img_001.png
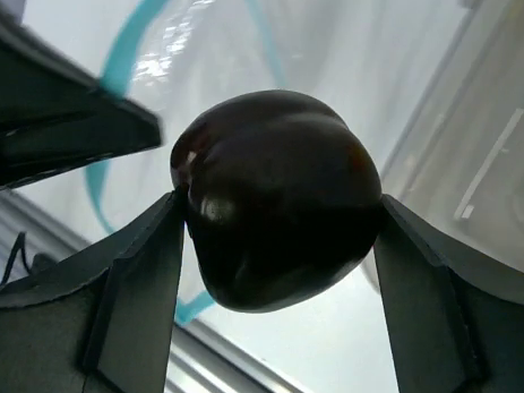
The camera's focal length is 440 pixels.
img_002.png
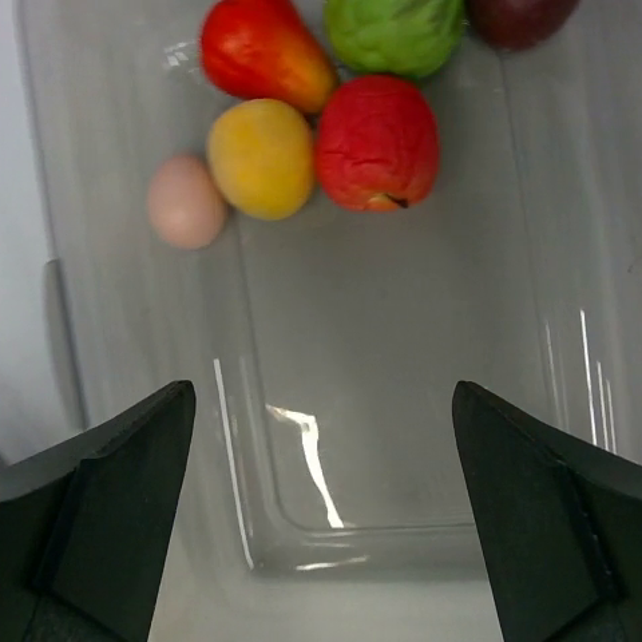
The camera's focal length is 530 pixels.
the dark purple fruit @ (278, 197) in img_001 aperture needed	2.3 inches
